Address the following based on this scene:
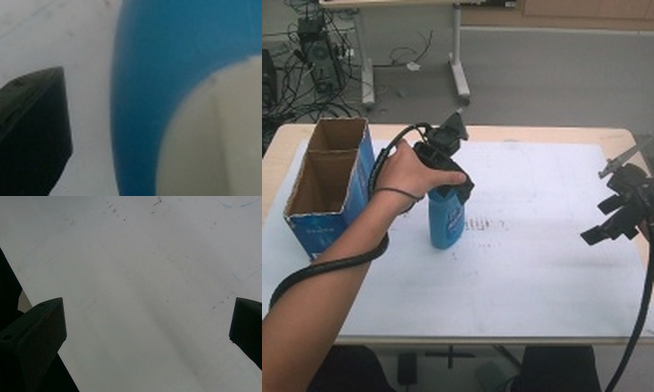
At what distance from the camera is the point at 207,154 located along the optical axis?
0.046 meters

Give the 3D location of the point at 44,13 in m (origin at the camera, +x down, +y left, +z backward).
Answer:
(-0.050, 0.049, -0.239)

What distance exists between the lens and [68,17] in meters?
0.238

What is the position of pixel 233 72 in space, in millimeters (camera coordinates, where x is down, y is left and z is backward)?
(-3, -13, -50)

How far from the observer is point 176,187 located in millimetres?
50

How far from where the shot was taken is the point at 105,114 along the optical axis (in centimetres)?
24.1

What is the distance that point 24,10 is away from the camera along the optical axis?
240mm

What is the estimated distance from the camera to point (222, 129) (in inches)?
1.79

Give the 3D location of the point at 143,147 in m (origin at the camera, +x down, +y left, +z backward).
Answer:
(0.006, -0.002, -0.053)

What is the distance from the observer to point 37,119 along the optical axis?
0.283 ft

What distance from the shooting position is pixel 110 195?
0.809 feet

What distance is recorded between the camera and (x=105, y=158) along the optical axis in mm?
244
